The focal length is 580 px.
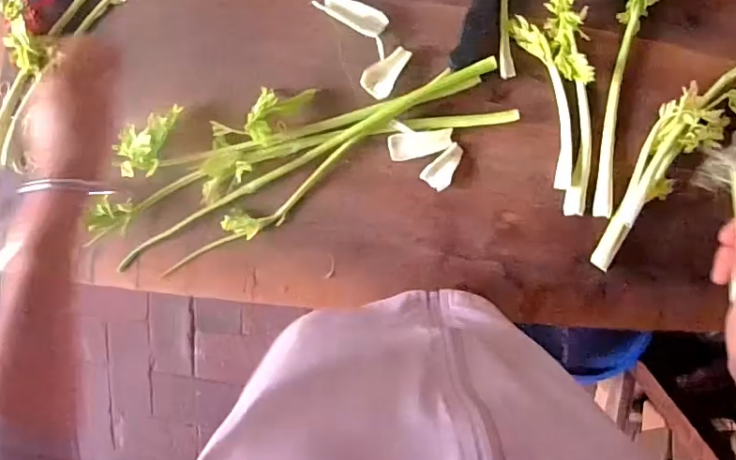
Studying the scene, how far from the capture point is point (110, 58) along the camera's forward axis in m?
0.60

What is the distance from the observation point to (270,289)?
60.2cm

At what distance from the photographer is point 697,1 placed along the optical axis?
573mm

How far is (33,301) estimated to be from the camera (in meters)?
0.29

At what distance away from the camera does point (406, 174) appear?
58.2 cm

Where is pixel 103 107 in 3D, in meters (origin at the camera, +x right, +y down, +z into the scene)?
(-0.304, -0.140, 0.600)

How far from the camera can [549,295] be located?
0.58 meters

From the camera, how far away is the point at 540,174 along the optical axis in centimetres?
57.5

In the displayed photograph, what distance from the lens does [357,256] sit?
1.941ft

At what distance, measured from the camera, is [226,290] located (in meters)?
0.60

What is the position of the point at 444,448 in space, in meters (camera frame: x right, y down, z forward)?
(0.036, 0.106, 0.265)

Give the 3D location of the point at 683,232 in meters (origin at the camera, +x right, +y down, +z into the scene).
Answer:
(0.344, 0.001, 0.566)
